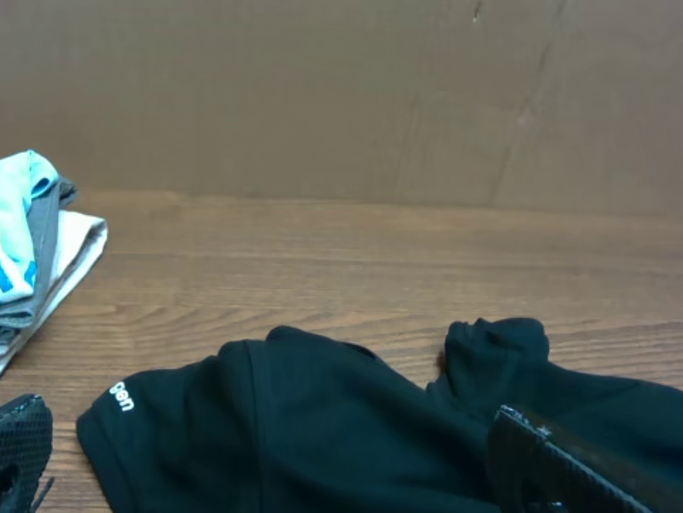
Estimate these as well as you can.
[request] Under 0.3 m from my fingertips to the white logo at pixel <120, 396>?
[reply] Yep
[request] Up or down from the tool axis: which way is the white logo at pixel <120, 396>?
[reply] Down
